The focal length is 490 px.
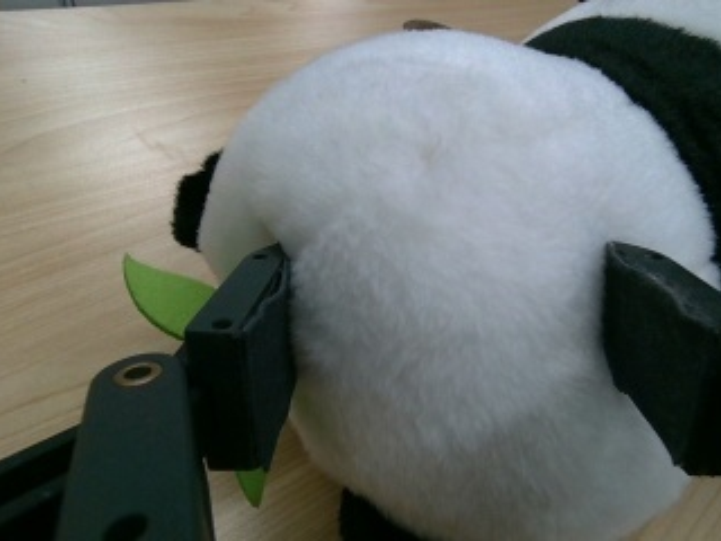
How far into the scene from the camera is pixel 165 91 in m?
0.272

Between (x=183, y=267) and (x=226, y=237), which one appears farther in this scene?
(x=183, y=267)

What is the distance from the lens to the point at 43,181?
0.701 feet

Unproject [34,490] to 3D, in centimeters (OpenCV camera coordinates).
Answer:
(-4.1, 2.8, 6.5)

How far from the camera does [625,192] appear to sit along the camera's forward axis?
9.7cm

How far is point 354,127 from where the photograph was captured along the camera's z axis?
0.363ft

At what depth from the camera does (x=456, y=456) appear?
10.1 centimetres

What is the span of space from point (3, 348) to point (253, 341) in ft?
0.427

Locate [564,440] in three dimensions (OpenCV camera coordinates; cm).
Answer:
(4.3, 3.6, 9.9)

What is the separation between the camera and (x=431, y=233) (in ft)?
0.334

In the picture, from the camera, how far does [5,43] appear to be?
0.277 metres

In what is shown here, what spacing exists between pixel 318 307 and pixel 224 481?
7.6 centimetres

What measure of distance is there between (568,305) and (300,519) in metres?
0.099

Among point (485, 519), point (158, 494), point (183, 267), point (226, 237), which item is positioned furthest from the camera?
point (183, 267)

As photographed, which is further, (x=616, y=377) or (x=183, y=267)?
(x=183, y=267)

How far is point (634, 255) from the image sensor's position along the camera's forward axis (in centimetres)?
8.1

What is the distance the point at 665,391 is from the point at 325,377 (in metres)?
0.065

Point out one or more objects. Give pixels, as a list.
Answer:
- green leaf (165, 296)
